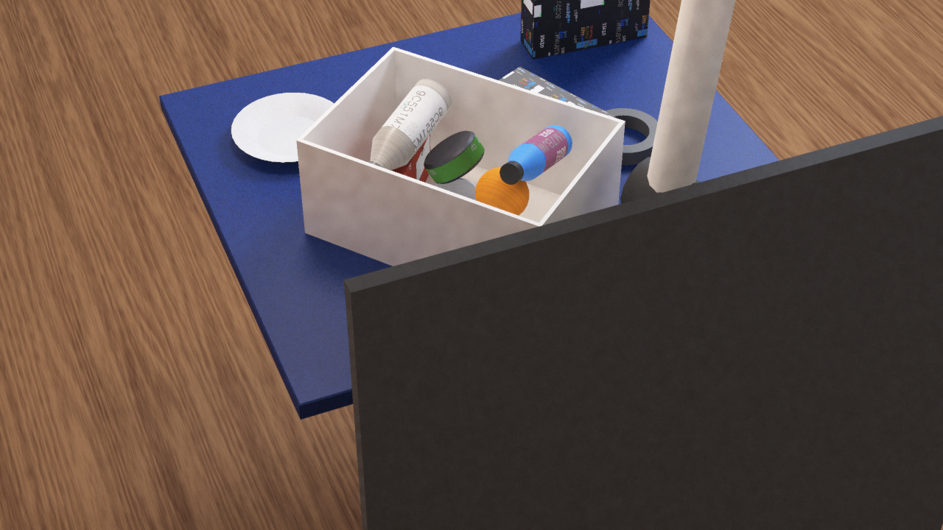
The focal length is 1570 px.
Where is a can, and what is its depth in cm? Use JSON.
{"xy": [454, 157], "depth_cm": 217.7}
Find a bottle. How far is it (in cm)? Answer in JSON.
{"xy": [536, 154], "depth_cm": 213.2}
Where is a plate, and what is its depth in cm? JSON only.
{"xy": [277, 124], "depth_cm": 247.2}
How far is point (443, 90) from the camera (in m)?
2.257
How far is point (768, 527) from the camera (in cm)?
208.1
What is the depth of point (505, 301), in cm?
159.9
